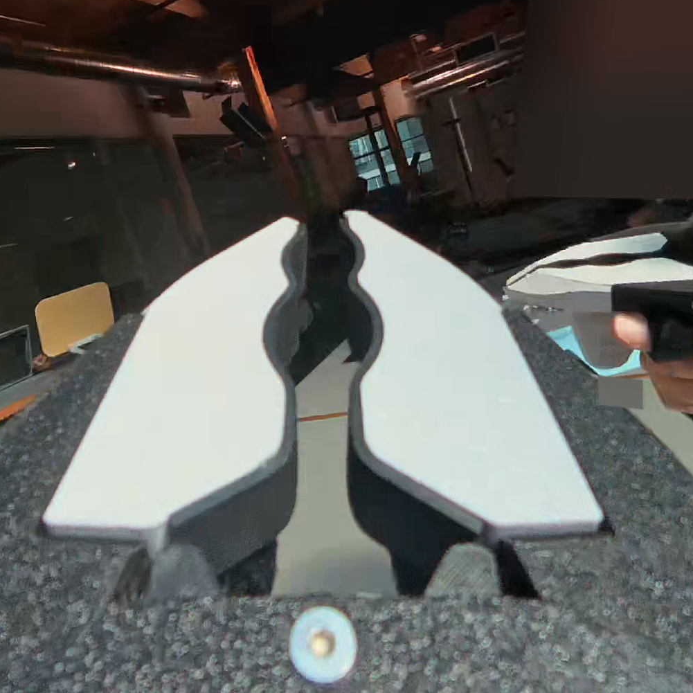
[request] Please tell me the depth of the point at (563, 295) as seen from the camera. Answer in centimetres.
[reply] Roughly 30.0 centimeters.
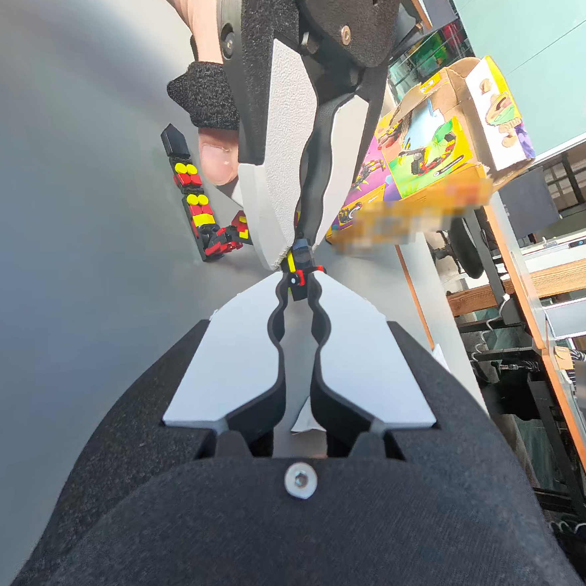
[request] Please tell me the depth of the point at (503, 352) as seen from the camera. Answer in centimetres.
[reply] Roughly 172.3 centimeters.
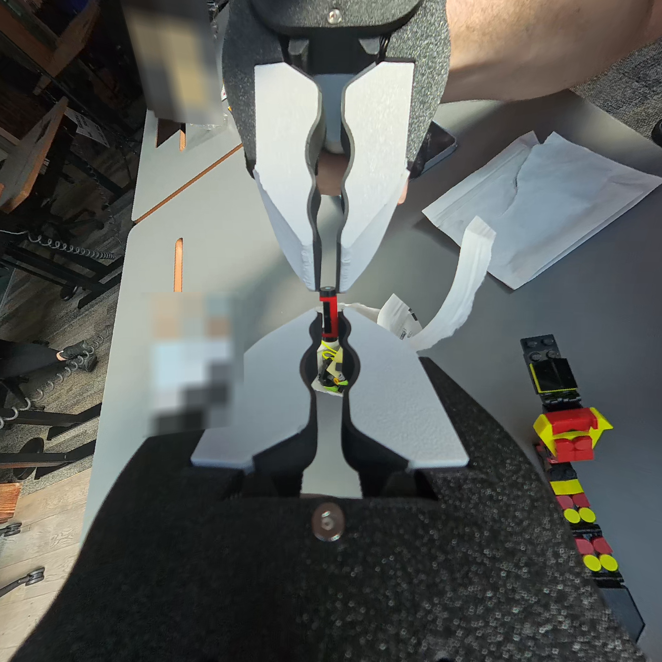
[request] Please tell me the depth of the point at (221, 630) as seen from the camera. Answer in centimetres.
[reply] Roughly 3.9 centimeters.
